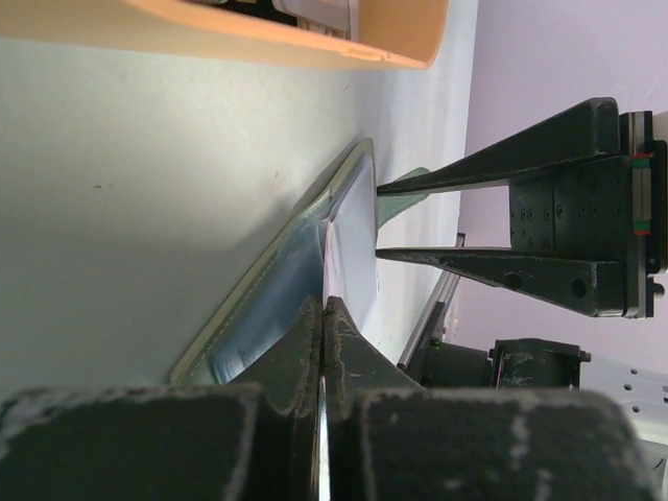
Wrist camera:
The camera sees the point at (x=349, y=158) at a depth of twenty-one centimetres.
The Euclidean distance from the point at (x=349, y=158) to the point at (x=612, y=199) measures eleven centimetres.
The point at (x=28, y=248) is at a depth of eight centimetres.
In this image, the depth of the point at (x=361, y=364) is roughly nine centimetres.
